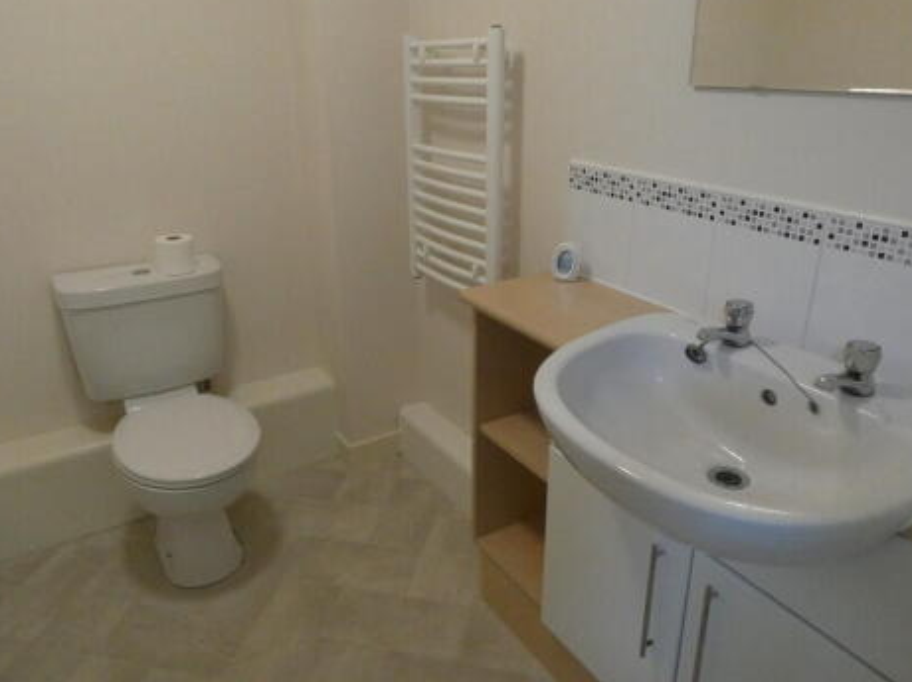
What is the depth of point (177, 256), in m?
1.948
